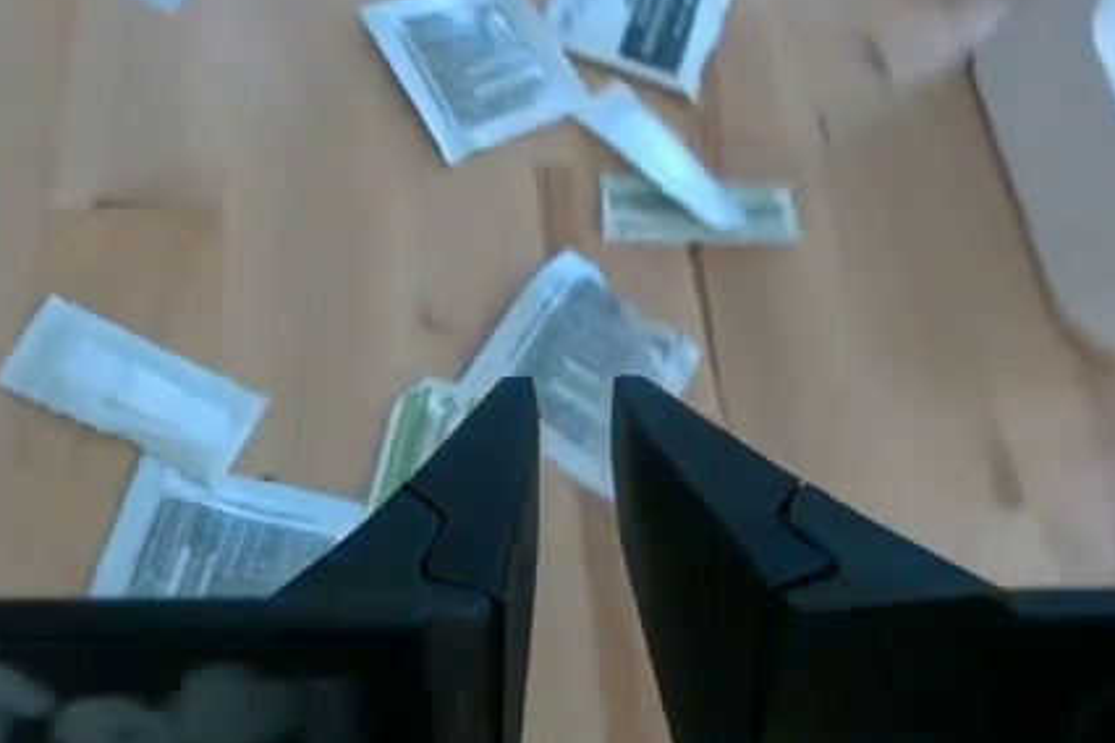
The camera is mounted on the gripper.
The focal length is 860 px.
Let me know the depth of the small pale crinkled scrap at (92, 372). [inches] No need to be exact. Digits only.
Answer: 8
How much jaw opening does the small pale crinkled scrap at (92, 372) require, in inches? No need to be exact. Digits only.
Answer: 1
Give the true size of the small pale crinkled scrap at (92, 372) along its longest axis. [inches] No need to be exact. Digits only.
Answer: 2
